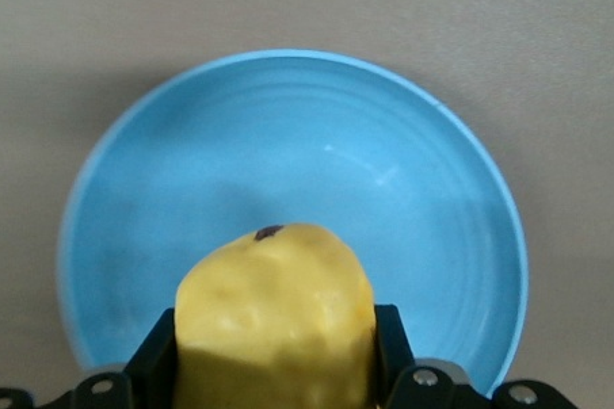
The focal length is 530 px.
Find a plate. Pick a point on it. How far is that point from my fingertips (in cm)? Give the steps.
Where the fingertips would meet: at (280, 331), depth ~ 16.4 cm
Plate: at (252, 141), depth ~ 22.8 cm
Ahead = object depth - fingertip depth = 22.8 - 16.4 = 6.4 cm
Right of the fingertips ~ -1.6 cm
Down from the fingertips ~ -5.9 cm
Distance = sqrt(ahead**2 + right**2 + down**2) = sqrt(6.4**2 + (-1.6)**2 + (-5.9)**2) = 8.9 cm
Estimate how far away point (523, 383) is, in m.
0.108
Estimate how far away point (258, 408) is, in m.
0.122
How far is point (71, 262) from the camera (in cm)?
22.5
